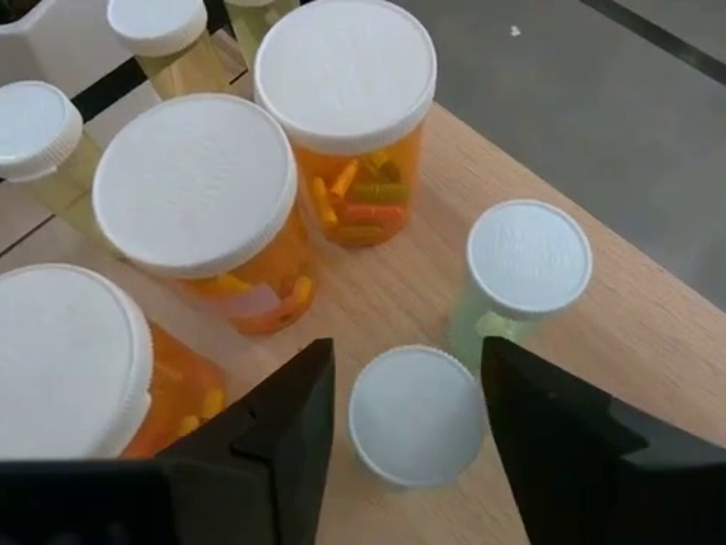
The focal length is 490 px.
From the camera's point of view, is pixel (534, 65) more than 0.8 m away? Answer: yes
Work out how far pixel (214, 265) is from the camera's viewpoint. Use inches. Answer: 4.1 in
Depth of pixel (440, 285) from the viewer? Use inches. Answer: 6.5 in
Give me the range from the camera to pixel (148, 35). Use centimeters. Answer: 13.4 cm
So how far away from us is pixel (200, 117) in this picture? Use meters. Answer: 0.114 m
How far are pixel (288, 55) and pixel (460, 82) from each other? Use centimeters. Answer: 143.6 cm
